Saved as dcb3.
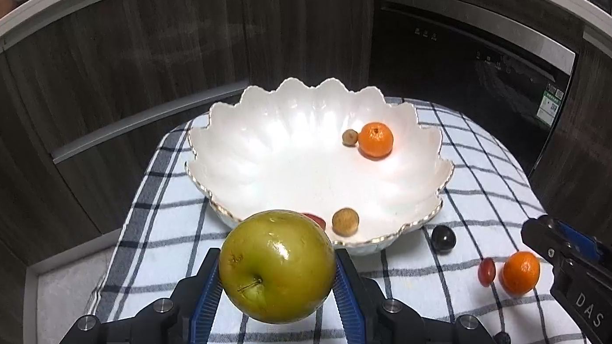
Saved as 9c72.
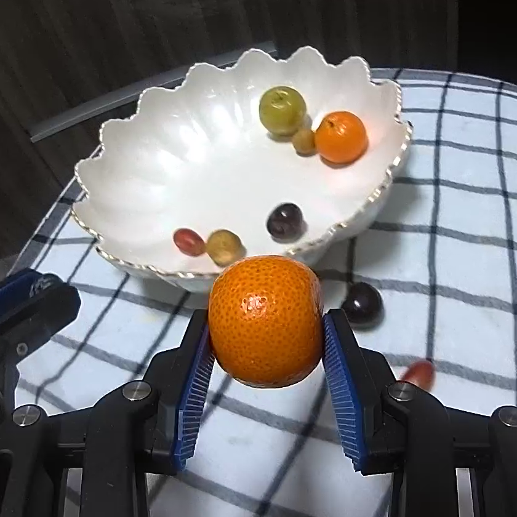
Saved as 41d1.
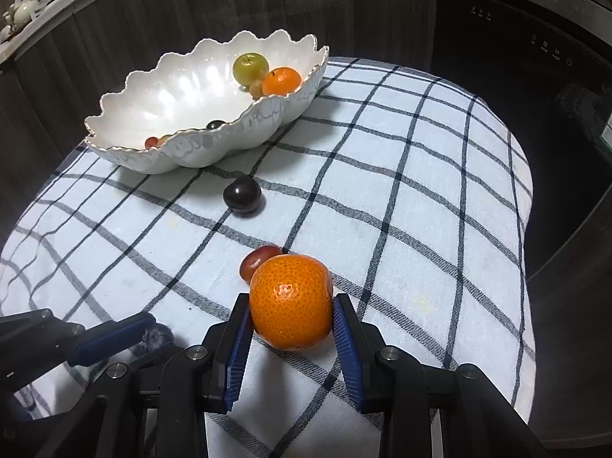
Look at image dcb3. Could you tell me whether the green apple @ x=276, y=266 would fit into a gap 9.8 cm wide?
Yes.
